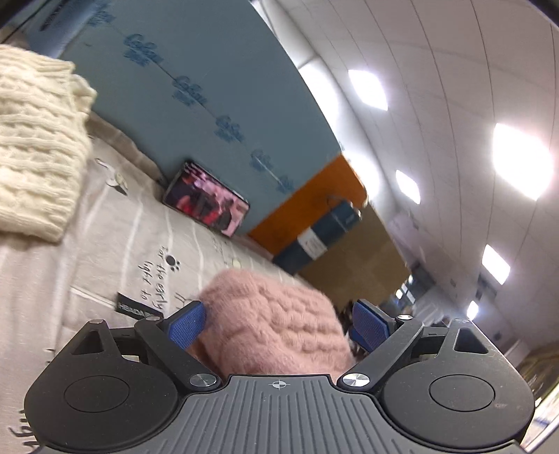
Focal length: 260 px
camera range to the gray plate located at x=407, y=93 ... gray plate not visible
the surface at x=227, y=434 depth estimate ... 4 cm
blue foam board wall (x, y) ... x=196, y=94
